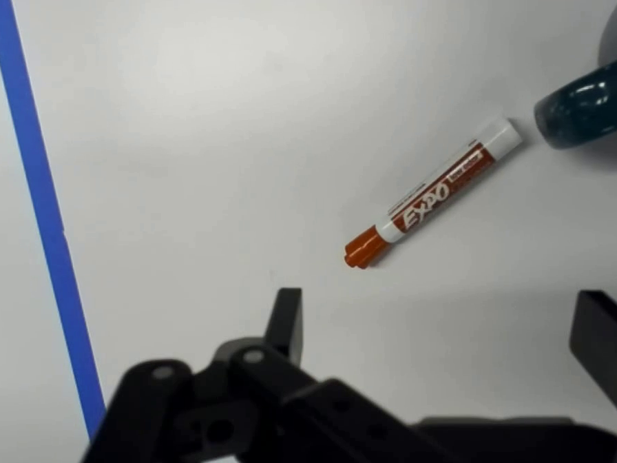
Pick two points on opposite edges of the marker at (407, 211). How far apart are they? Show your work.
True size ≈ 12.1 cm
Edge pixels: (345, 262), (514, 126)
Size in the image = √((514 - 345)² + (262 - 126)²) = 217 px
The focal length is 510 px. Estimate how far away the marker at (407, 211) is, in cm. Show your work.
Distance from the camera = focal length × true size / size in the image = 510 × 12.1 / 217 = 28.4 cm
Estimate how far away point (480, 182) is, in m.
0.29
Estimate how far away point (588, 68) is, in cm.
25.9
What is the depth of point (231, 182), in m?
0.33
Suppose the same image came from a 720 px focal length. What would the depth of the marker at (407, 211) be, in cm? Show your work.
Distance from the camera = focal length × true size / size in the image = 720 × 12.1 / 217 = 40.1 cm
